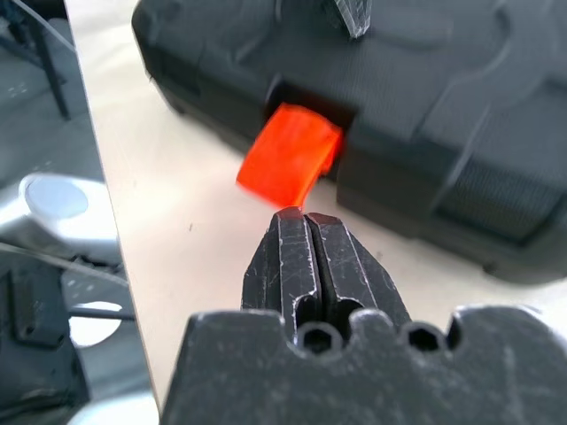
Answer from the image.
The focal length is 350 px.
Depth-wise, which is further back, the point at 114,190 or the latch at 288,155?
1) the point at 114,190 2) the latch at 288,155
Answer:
1) the point at 114,190
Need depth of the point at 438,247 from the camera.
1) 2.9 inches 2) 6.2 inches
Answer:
2) 6.2 inches
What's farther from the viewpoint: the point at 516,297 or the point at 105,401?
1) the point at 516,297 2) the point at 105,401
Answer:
2) the point at 105,401
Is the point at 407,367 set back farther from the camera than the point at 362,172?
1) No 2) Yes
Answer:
1) No
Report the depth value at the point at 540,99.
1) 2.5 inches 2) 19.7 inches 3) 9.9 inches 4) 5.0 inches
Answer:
4) 5.0 inches
